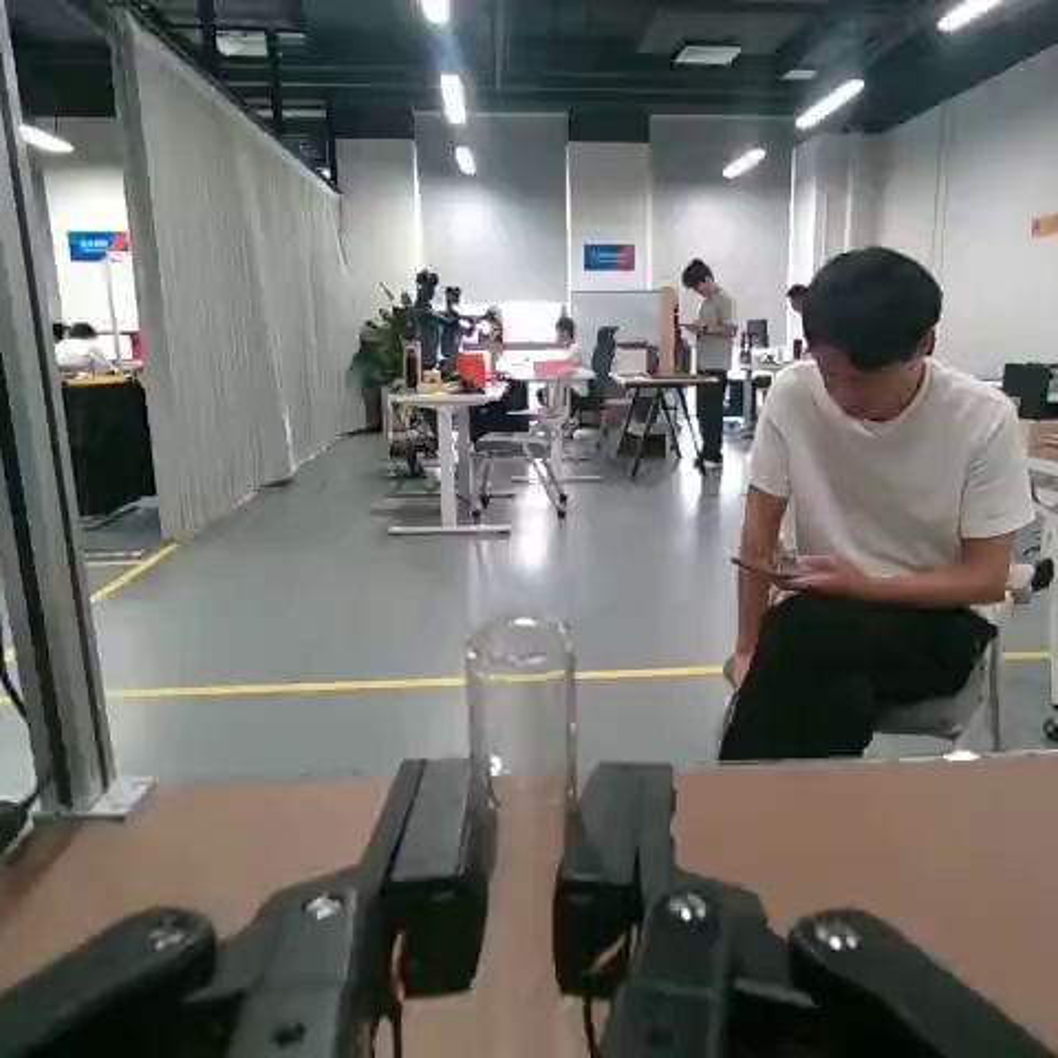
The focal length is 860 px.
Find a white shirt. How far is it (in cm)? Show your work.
Location: (882, 497)
Edges: (752, 470), (1025, 465)
Size in the image = sqrt((1025 - 752)^2 + (470 - 465)^2) = 273 px
True size: about 45.0 cm
Depth = focal length * true size / size in the image = 860 * 45.0 / 273 = 141.8 cm
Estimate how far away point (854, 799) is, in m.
0.628
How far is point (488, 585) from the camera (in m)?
3.677
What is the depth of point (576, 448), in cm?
693.9
